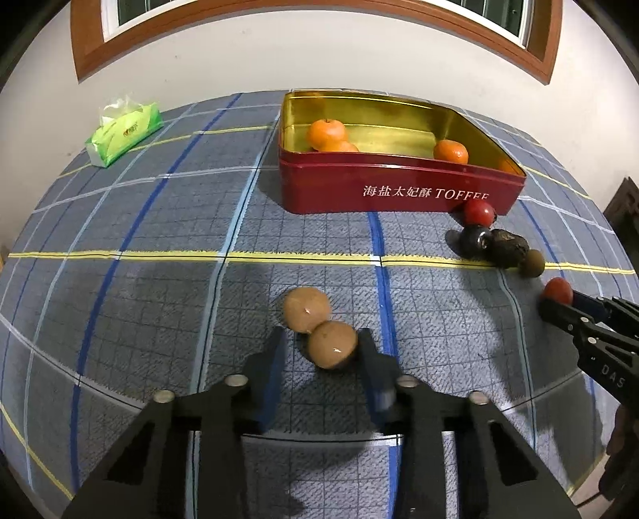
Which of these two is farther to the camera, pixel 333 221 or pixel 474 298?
pixel 333 221

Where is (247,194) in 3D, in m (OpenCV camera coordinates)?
(-0.063, -0.066, 0.198)

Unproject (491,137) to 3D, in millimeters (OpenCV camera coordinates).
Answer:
(340, -264, 349)

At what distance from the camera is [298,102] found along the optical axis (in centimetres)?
25.2

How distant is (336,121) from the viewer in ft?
0.724

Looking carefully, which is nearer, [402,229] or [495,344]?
[495,344]

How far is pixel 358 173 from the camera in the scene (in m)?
0.158

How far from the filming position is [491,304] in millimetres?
143

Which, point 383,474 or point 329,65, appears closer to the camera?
point 383,474

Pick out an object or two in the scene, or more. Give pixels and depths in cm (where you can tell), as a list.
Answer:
- green tissue pack (122,132)
- plaid cloth (160,240): 16.8 cm
- brown round fruit (332,345): 10.7 cm
- red toffee tin (399,188): 17.1 cm

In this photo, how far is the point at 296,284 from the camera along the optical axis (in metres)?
0.149

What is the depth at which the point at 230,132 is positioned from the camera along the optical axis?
10.98 inches

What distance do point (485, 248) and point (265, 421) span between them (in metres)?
0.180

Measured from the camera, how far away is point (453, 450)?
9.3 centimetres

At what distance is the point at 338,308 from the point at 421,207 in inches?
4.53

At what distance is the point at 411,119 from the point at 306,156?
9.34 inches

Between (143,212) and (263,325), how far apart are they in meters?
0.173

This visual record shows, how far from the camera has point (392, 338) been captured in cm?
13.1
